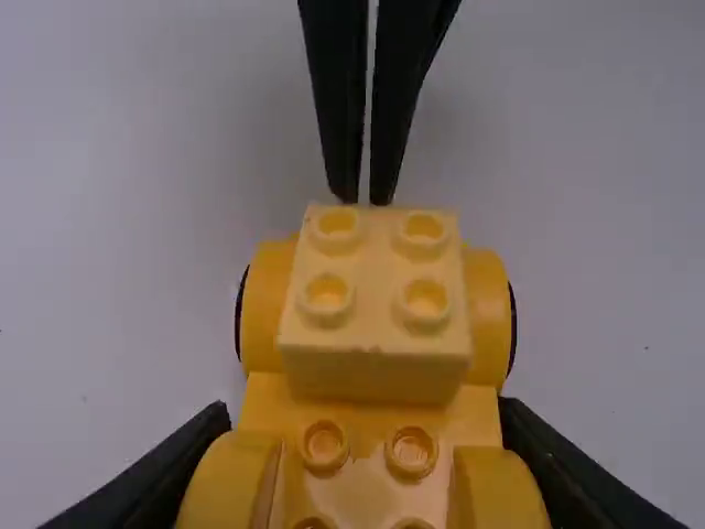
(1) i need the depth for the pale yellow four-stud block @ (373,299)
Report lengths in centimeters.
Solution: I'd estimate 7.4 centimeters.
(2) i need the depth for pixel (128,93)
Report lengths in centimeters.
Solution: I'd estimate 17.7 centimeters.
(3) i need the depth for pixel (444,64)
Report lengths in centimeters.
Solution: I'd estimate 20.3 centimeters.
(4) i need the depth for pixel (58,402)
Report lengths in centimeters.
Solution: I'd estimate 10.2 centimeters.
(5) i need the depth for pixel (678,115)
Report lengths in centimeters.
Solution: I'd estimate 18.8 centimeters.
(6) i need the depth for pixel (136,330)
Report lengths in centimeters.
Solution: I'd estimate 11.4 centimeters.
